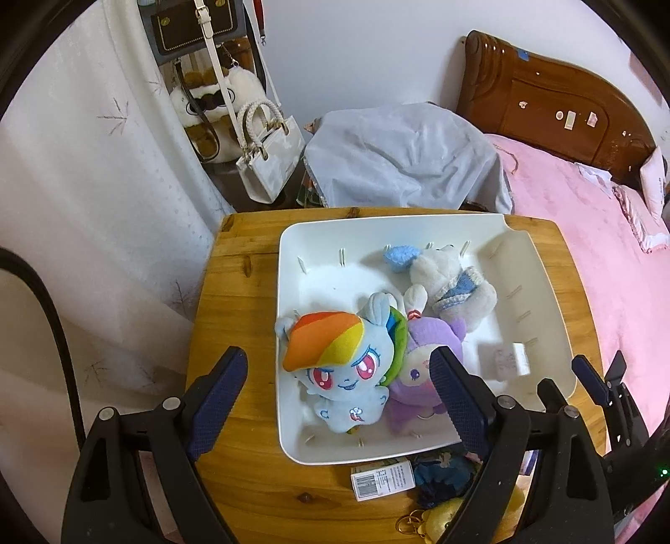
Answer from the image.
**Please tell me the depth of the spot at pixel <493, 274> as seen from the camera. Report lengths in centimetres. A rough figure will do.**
32 centimeters.

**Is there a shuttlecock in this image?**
No.

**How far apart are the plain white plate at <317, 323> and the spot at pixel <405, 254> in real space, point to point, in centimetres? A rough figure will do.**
No plain white plate in this image.

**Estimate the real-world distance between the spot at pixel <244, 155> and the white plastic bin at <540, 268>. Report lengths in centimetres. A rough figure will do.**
58 centimeters.

